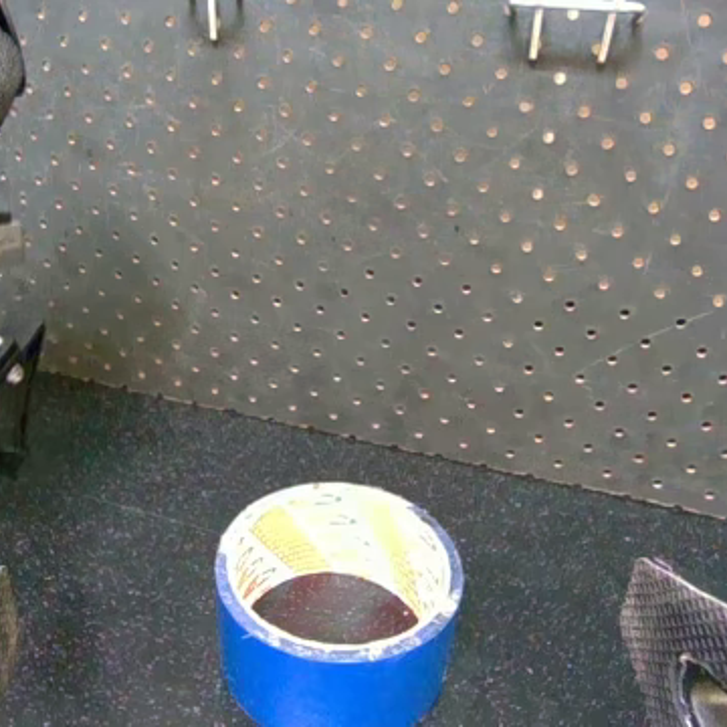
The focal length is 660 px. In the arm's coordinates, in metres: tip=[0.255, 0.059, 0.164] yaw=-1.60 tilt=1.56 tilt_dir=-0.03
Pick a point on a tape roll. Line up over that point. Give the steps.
Tape roll: pixel (340, 606)
Spot straight below the gripper: below the picture
Gap right in the picture ≈ 0.013 m
Gap up in the picture ≈ 0.131 m
Picture right, in the arm's axes = (cos(yaw), sin(yaw)) = (cos(-1.60), sin(-1.60)) = (-0.029, -1.000)
Picture up, in the arm's axes = (-sin(yaw), cos(yaw)) = (1.000, -0.029)
Move = gap right × picture right + gap up × picture up = 0.013 × (-0.029, -1.000) + 0.131 × (1.000, -0.029) = (0.131, -0.017) m
New position = tip + move = (0.255, 0.059) + (0.131, -0.017) = (0.386, 0.042) m
Length of the move = √(0.131² + (-0.017)²) = 0.132 m
Lined up before moving (within 0.02 m)? 0.132 ≥ 0.02, so no
